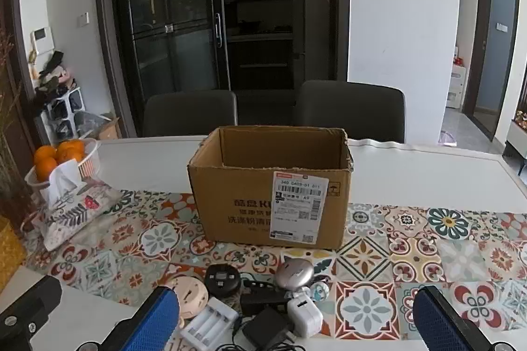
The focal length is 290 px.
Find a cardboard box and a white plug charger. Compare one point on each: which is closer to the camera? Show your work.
Cardboard box: pixel (263, 183), depth ≈ 39.7 cm
White plug charger: pixel (303, 312), depth ≈ 33.7 cm
Compare the depths: 33.7 < 39.7
Answer: white plug charger
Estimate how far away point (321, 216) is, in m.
0.42
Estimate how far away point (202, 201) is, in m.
0.43
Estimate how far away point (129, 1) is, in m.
1.29
